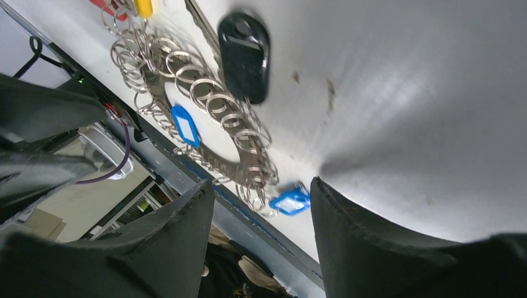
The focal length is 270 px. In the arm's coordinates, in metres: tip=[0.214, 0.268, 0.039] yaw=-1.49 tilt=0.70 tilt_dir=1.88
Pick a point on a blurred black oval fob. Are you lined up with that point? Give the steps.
Blurred black oval fob: pixel (244, 56)
Going straight down, the gripper lands at: (286, 156)
Gap right in the image ≈ -0.023 m
Gap up in the image ≈ 0.063 m
Image right, in the arm's axes = (cos(yaw), sin(yaw)) = (cos(-1.49), sin(-1.49)) = (0.081, -0.997)
Image up, in the arm's axes = (-sin(yaw), cos(yaw)) = (0.997, 0.081)
Move = gap right * image right + gap up * image up = -0.023 * (0.081, -0.997) + 0.063 * (0.997, 0.081) = (0.061, 0.028) m
Goal = tip + move = (0.214, 0.268) + (0.061, 0.028) = (0.275, 0.296) m
Distance to move = sqrt(0.061^2 + 0.028^2) = 0.067 m
Lined up (within 0.02 m)? 0.067 >= 0.02, so no
